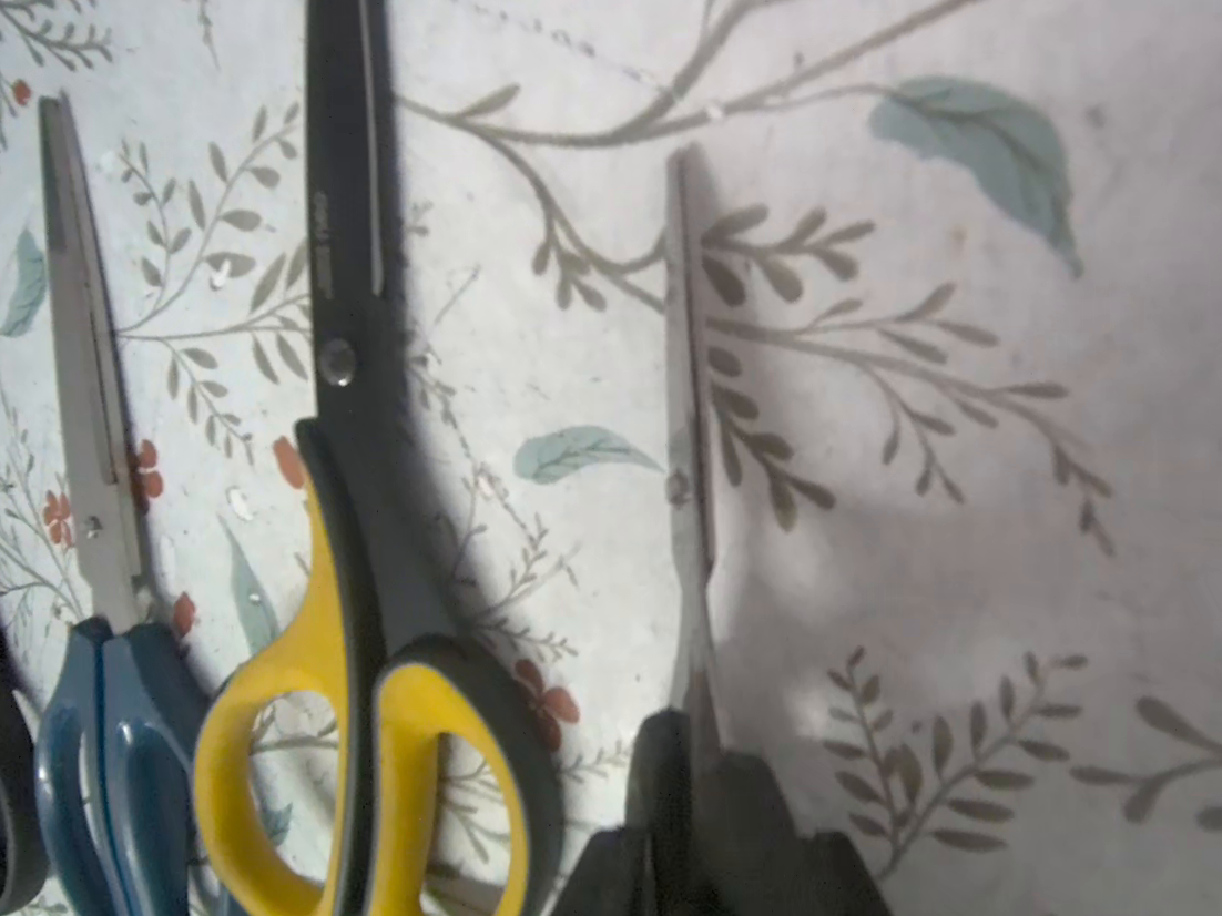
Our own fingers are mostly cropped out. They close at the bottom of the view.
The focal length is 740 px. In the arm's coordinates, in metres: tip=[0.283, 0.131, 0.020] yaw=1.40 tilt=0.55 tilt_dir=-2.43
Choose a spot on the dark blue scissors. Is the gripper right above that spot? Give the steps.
Dark blue scissors: pixel (130, 705)
Where the gripper would land: (721, 879)
Error right in the image ≈ -0.133 m
Error up in the image ≈ -0.005 m, after correcting for the viewing angle (in raw pixels, the point is above the landing spot)
Image right, in the arm's axes = (cos(yaw), sin(yaw)) = (cos(1.40), sin(1.40)) = (0.170, 0.985)
Image up, in the arm's axes = (-sin(yaw), cos(yaw)) = (-0.985, 0.170)
Move = error right · image right + error up · image up = -0.133 · (0.170, 0.985) + (-0.005) · (-0.985, 0.170) = (-0.018, -0.132) m
Target = tip + move = (0.283, 0.131) + (-0.018, -0.132) = (0.265, -0.001) m
Distance to move = √((-0.018)² + (-0.132)²) = 0.133 m
Lined up (within 0.02 m)? 0.133 ≥ 0.02, so no
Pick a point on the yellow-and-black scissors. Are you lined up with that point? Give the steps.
Yellow-and-black scissors: pixel (410, 687)
Where the gripper would land: (721, 879)
Error right in the image ≈ -0.052 m
Error up in the image ≈ 0.014 m
Image right, in the arm's axes = (cos(yaw), sin(yaw)) = (cos(1.40), sin(1.40)) = (0.170, 0.985)
Image up, in the arm's axes = (-sin(yaw), cos(yaw)) = (-0.985, 0.170)
Move = error right · image right + error up · image up = -0.052 · (0.170, 0.985) + 0.014 · (-0.985, 0.170) = (-0.023, -0.049) m
Target = tip + move = (0.283, 0.131) + (-0.023, -0.049) = (0.260, 0.082) m
Distance to move = √((-0.023)² + (-0.049)²) = 0.054 m
Lined up (within 0.02 m)? 0.054 ≥ 0.02, so no
